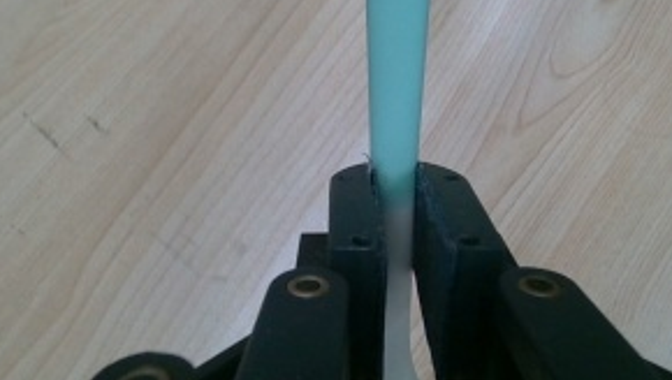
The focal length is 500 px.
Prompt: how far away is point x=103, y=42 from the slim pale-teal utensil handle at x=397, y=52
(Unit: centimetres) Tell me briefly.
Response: Estimated: 22.8 cm.

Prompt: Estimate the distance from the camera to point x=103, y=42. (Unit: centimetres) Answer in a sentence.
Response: I'd estimate 26.1 cm.

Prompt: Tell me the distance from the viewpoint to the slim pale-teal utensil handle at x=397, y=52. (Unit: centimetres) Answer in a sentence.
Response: I'd estimate 8.3 cm.

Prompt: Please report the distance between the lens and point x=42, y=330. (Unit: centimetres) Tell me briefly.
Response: Roughly 23.4 cm.

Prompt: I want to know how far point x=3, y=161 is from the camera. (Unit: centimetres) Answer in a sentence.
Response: Its depth is about 25.6 cm.

